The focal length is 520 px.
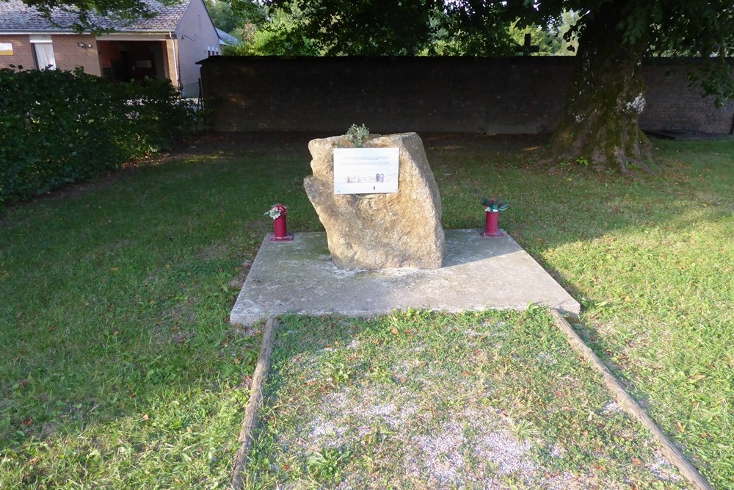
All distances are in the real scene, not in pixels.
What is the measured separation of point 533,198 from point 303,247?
400cm

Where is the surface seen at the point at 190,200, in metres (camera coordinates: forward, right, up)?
(7.95, -2.71, 0.68)

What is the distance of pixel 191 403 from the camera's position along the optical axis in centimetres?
322

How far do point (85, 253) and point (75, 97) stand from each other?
4475mm

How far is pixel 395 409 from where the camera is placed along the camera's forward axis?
3.14m

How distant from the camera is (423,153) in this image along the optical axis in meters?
5.28

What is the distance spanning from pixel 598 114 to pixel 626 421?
26.5 ft

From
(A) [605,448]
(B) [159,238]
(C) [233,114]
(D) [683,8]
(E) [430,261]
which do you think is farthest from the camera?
(C) [233,114]

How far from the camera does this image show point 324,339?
3.92 m

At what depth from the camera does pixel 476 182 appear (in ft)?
29.7

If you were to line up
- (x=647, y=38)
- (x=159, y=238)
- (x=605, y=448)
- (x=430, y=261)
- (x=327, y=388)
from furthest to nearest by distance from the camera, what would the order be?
(x=647, y=38), (x=159, y=238), (x=430, y=261), (x=327, y=388), (x=605, y=448)

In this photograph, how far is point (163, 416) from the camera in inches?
122

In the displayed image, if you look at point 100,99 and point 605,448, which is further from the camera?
point 100,99

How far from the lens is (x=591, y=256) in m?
5.62

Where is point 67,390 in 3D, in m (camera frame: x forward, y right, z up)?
(3.35, -1.94, -0.94)

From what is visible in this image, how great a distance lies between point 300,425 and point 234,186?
253 inches

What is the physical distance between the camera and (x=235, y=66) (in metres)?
15.3

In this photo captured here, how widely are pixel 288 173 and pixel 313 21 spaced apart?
7.12 metres

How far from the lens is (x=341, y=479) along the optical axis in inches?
104

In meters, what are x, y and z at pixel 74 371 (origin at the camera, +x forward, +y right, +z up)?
(3.55, -2.01, -0.87)

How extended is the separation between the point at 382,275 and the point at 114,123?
741 centimetres

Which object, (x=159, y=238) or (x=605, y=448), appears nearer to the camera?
(x=605, y=448)
